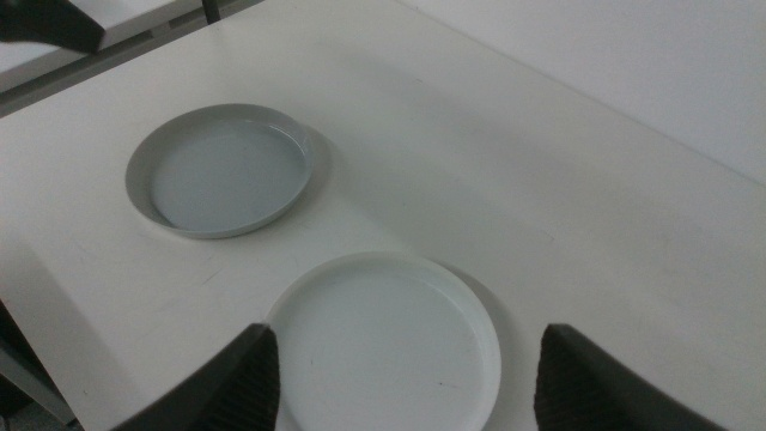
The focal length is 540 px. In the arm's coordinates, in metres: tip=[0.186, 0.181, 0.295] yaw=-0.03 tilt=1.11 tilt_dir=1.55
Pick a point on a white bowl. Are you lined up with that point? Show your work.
White bowl: at (384, 341)
Going straight down, the gripper lands: below the image
Gap right in the image ≈ -0.012 m
Gap up in the image ≈ 0.168 m
Image right, in the arm's axes = (cos(yaw), sin(yaw)) = (cos(-0.03), sin(-0.03)) = (1.000, -0.030)
Image up, in the arm's axes = (-sin(yaw), cos(yaw)) = (0.030, 1.000)
Move = gap right * image right + gap up * image up = -0.012 * (1.000, -0.030) + 0.168 * (0.030, 1.000) = (-0.007, 0.168) m
New position = tip + move = (0.186, 0.181) + (-0.007, 0.168) = (0.179, 0.349) m
Distance to move = sqrt((-0.007)^2 + 0.168^2) = 0.168 m
Lined up (within 0.02 m)? 0.168 >= 0.02, so no
